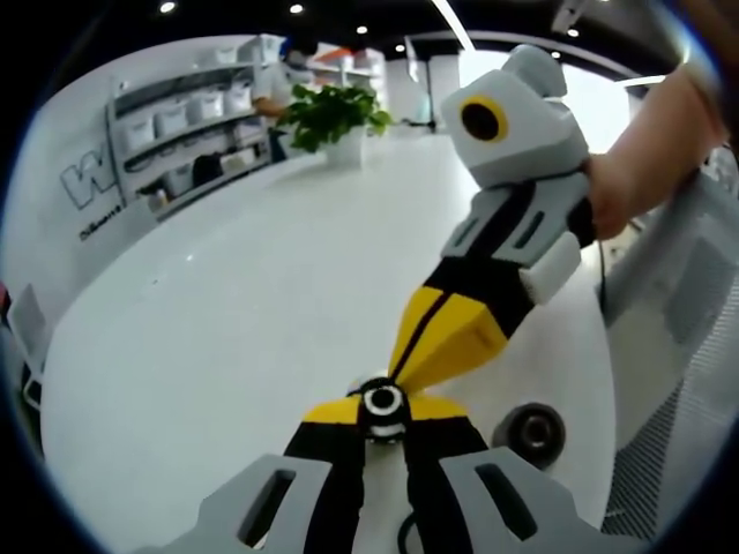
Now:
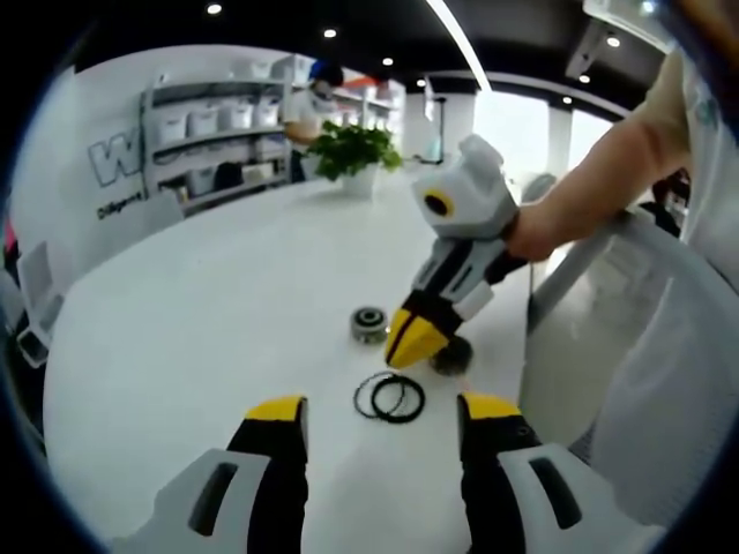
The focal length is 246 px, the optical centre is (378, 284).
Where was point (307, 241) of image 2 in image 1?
[280, 234]
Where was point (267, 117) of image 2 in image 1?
[240, 101]
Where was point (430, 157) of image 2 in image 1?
[419, 119]
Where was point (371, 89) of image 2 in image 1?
[347, 59]
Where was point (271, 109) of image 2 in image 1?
[244, 92]
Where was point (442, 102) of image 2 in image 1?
[427, 60]
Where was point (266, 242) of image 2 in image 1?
[229, 244]
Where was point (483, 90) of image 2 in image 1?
[466, 50]
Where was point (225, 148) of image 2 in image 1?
[200, 141]
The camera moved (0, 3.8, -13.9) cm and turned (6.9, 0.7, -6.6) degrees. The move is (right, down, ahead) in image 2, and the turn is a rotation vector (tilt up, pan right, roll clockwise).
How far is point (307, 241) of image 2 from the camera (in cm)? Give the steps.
In image 1: (280, 234)
Lens distortion: too large to triangulate
Depth ≈ 49.4 cm
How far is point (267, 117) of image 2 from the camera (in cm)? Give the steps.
In image 1: (240, 101)
Lens distortion: too large to triangulate
Depth ≈ 179.5 cm
